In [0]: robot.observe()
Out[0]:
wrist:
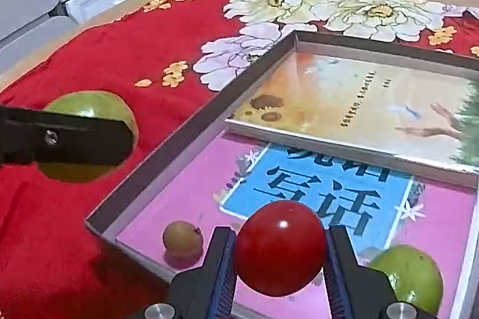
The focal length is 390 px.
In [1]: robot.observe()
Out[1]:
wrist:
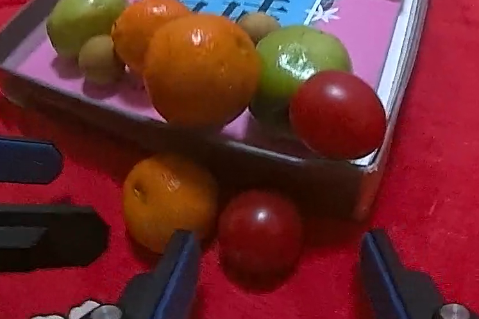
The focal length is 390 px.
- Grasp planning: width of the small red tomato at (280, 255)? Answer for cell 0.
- Maybe 2.9cm.
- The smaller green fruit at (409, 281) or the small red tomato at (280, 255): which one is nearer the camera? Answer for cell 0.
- The small red tomato is closest.
